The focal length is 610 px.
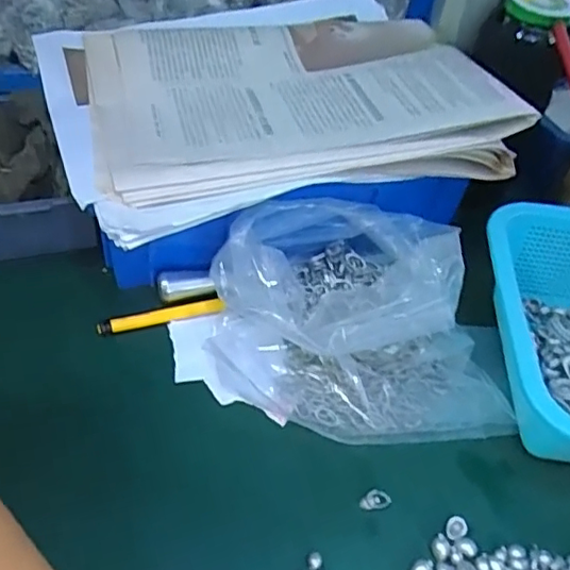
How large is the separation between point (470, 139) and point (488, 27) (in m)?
0.121

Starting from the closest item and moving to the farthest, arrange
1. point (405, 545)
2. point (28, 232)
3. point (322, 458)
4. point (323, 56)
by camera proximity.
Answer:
point (405, 545)
point (322, 458)
point (28, 232)
point (323, 56)

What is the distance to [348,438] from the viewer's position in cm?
37.4

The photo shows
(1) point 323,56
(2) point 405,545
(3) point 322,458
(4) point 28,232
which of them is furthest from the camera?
(1) point 323,56

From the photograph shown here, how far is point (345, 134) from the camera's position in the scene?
1.265 ft

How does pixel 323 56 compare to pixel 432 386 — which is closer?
pixel 432 386

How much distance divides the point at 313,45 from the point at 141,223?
0.224 m

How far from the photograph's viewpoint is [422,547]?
1.087 feet

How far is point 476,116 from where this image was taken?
390mm

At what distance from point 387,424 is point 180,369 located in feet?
0.451

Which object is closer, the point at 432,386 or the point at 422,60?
the point at 432,386

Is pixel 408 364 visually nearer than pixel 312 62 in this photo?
Yes

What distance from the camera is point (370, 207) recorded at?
42.9 centimetres

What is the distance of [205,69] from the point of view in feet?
1.461

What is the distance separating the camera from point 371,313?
0.349m

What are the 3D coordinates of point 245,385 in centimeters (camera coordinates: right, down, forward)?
(-2.6, 6.4, 38.4)

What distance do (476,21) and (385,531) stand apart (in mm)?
376

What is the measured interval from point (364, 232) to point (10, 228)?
24.9 centimetres

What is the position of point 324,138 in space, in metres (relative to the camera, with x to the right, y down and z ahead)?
(0.025, -0.091, 0.380)

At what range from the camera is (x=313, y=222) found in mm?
412

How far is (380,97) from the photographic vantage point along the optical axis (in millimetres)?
413

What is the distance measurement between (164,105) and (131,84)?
41 mm

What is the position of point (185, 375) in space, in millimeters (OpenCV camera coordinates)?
(-65, 59, 391)
